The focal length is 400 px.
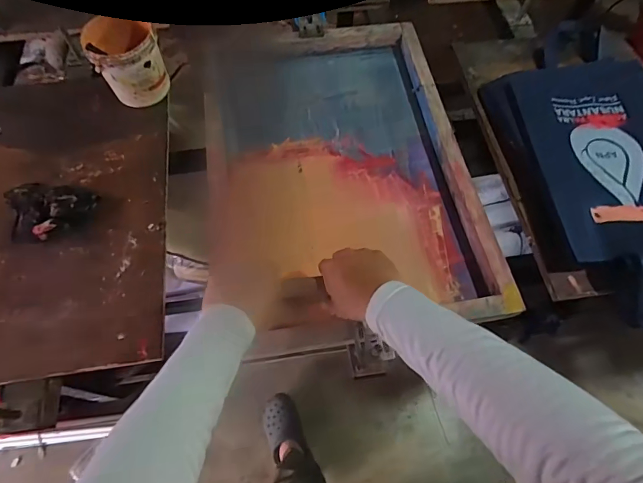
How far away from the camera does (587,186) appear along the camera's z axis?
696 mm

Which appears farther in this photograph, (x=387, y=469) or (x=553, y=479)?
(x=387, y=469)

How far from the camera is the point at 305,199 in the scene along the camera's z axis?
71.2cm

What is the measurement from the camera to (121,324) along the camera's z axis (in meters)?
0.606

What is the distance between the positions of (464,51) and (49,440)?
1672mm

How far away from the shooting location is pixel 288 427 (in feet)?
4.225

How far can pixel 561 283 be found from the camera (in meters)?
0.640

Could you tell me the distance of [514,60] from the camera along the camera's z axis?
2.772 ft

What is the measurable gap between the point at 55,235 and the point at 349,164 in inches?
20.53

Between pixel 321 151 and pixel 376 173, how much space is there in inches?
4.45

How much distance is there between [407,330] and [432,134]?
0.478 m

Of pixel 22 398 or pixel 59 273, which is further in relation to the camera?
pixel 59 273

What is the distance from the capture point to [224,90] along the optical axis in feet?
2.640

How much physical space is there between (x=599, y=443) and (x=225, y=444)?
50.83 inches

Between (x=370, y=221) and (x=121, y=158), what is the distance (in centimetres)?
48.6

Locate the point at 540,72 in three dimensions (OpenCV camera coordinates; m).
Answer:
(0.462, -0.356, 0.842)

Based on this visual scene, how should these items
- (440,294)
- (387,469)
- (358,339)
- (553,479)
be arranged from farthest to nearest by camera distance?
(387,469)
(440,294)
(358,339)
(553,479)

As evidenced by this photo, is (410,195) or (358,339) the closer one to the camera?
(358,339)

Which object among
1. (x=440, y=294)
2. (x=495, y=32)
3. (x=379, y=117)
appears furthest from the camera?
(x=495, y=32)

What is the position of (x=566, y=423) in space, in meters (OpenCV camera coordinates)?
(0.185, 0.138, 0.303)

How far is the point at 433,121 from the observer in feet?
2.544

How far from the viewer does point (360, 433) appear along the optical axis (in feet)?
4.489

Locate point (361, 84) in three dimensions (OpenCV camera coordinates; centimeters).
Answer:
(8.4, -32.9, 83.6)
